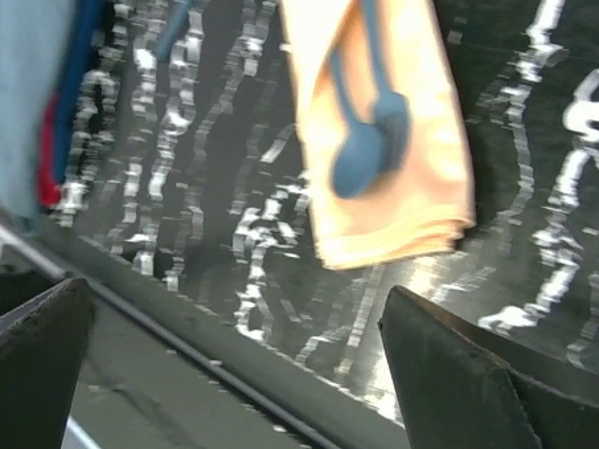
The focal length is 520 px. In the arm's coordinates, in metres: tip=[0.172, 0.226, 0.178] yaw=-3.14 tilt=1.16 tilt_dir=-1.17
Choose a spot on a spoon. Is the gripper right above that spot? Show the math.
Spoon: pixel (372, 151)
Where the gripper would land: (444, 299)
Error right in the picture: about -0.023 m
Error up in the picture: about 0.078 m
Picture right, in the arm's axes = (cos(yaw), sin(yaw)) = (cos(-3.14), sin(-3.14)) = (-1.000, -0.002)
Picture up, in the arm's axes = (-sin(yaw), cos(yaw)) = (0.002, -1.000)
Move = error right * picture right + error up * picture up = -0.023 * (-1.000, -0.002) + 0.078 * (0.002, -1.000) = (0.023, -0.078) m
Goal = tip + move = (0.172, 0.226) + (0.023, -0.078) = (0.195, 0.148) m
Distance to move = sqrt(0.023^2 + (-0.078)^2) = 0.081 m
Lined up (within 0.02 m)? 0.081 >= 0.02, so no
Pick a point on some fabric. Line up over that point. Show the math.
Fabric: pixel (417, 211)
Where the gripper would land: (444, 299)
Error right in the picture: about 0.000 m
Error up in the picture: about 0.043 m
Picture right, in the arm's axes = (cos(yaw), sin(yaw)) = (cos(-3.14), sin(-3.14)) = (-1.000, -0.002)
Picture up, in the arm's axes = (-sin(yaw), cos(yaw)) = (0.002, -1.000)
Move = error right * picture right + error up * picture up = 0.000 * (-1.000, -0.002) + 0.043 * (0.002, -1.000) = (0.000, -0.043) m
Goal = tip + move = (0.172, 0.226) + (0.000, -0.043) = (0.172, 0.183) m
Distance to move = sqrt(0.000^2 + (-0.043)^2) = 0.043 m
Lined up already (within 0.02 m)? 0.043 >= 0.02, so no
